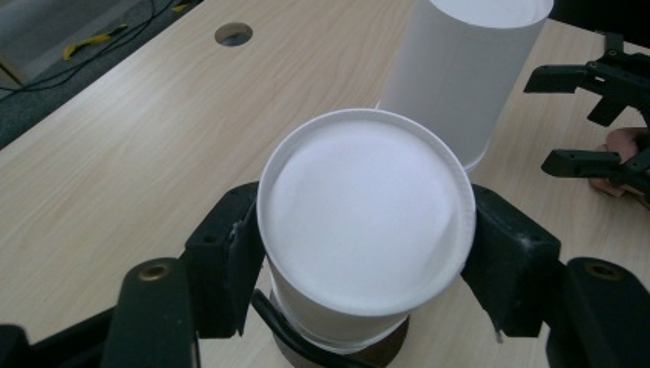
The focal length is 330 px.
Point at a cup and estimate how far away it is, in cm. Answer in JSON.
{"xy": [367, 210], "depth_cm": 8.2}
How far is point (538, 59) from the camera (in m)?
0.403
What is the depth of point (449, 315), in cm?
25.9
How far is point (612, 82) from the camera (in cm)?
25.2
